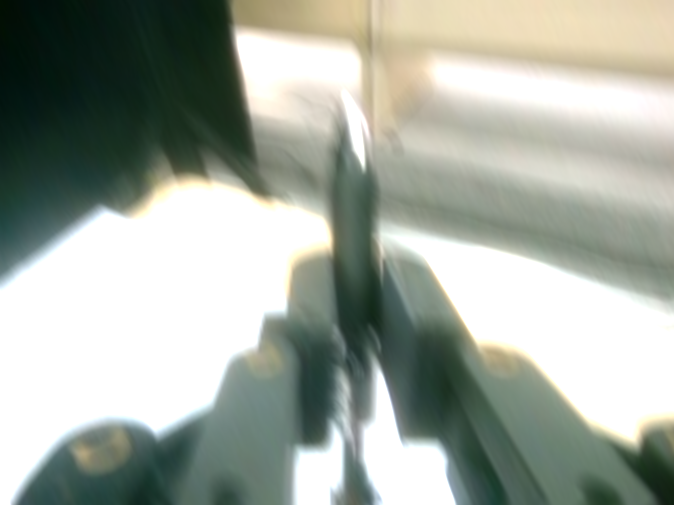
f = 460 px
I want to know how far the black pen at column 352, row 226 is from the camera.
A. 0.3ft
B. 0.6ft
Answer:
A
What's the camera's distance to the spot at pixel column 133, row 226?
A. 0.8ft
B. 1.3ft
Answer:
B
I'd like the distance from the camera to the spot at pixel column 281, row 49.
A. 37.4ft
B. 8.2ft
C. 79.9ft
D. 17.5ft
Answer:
B
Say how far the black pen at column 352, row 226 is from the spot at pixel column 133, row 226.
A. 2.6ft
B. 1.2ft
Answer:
B
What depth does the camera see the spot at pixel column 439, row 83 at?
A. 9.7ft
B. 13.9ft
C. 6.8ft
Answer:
C
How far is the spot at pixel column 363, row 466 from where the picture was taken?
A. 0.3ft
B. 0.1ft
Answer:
A
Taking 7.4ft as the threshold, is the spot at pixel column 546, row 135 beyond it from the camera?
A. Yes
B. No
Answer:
B
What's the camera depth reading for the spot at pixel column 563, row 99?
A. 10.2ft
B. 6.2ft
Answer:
B
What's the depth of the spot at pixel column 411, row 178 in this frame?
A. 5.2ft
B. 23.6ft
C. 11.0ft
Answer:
A
